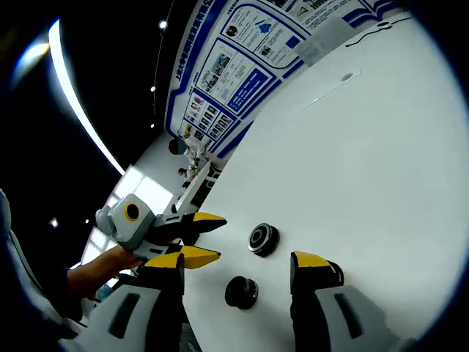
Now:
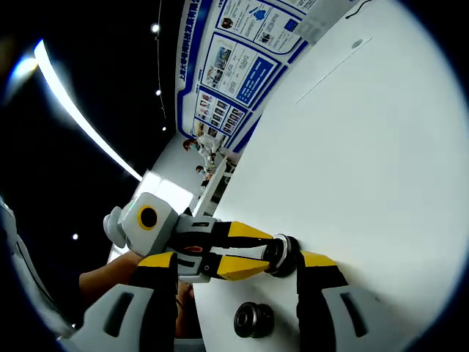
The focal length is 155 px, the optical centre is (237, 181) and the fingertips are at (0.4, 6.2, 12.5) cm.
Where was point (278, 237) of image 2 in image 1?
[263, 225]
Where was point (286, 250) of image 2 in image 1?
[268, 235]
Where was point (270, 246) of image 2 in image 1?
[256, 233]
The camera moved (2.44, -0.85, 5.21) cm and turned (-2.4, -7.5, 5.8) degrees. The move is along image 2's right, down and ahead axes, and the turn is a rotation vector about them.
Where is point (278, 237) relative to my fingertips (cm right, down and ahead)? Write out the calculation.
Same point in image 1: (263, 225)
Lens distortion: small
Corrected for the turn = (263, 225) rotated by (2.4, 7.5, -5.8) degrees = (288, 215)
Disparity in y = 215 − 237 = -22 px
Pixels from centre = 215 − 181 = 34 px
Depth = (focal length × move down − pixels from centre × move ahead) / disparity = (155 × (-0.85) − 34 × 5.21) / (-22) = (-131.75 − 177.14) / (-22) = -308.89 / (-22) = 14.0 cm
Right of the camera ≈ 4.0 cm
Down from the camera ≈ 5.5 cm
Offset = (right, down, depth) − fingertips = (4.0, 5.5, 14.0) − (0.4, 6.2, 12.5) = (3.6, -0.7, 1.5) cm
Between the fingers? maybe
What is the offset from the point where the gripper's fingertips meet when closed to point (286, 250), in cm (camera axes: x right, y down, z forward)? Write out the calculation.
Same point in image 1: (268, 235)
Lens distortion: too large to triangulate
Depth by eye ≈ 12.1 cm
Right of the camera ≈ 4.3 cm
Down from the camera ≈ 6.1 cm
Offset = (right, down, depth) − fingertips = (4.3, 6.1, 12.1) − (0.4, 6.2, 12.5) = (3.9, -0.1, -0.4) cm
Between the fingers? maybe
